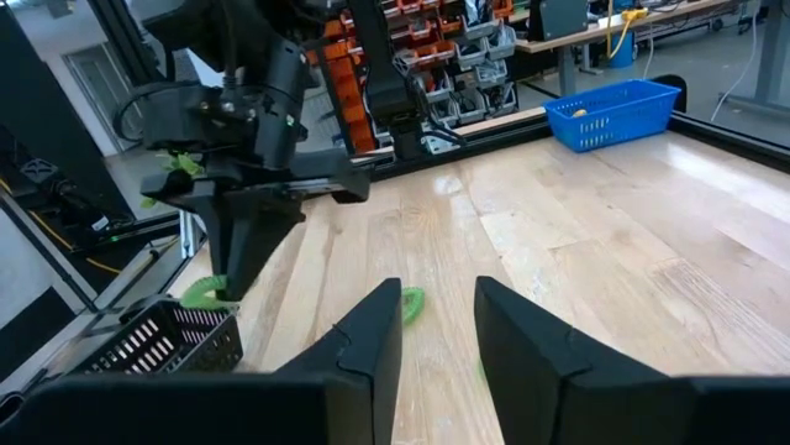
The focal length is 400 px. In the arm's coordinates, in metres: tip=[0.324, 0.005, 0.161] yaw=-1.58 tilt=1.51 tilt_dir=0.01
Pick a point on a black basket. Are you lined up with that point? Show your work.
Black basket: pixel (177, 339)
Where the gripper would land if lowered straight down: below the picture
Error right in the picture ≈ -0.277 m
Error up in the picture ≈ 0.219 m
Picture right, in the arm's axes = (cos(yaw), sin(yaw)) = (cos(-1.58), sin(-1.58)) = (-0.009, -1.000)
Picture up, in the arm's axes = (-sin(yaw), cos(yaw)) = (1.000, -0.009)
Move = error right × picture right + error up × picture up = -0.277 × (-0.009, -1.000) + 0.219 × (1.000, -0.009) = (0.221, 0.275) m
New position = tip + move = (0.324, 0.005) + (0.221, 0.275) = (0.545, 0.280) m
Length of the move = √(0.221² + 0.275²) = 0.353 m
Lined up (within 0.02 m)? 0.353 ≥ 0.02, so no
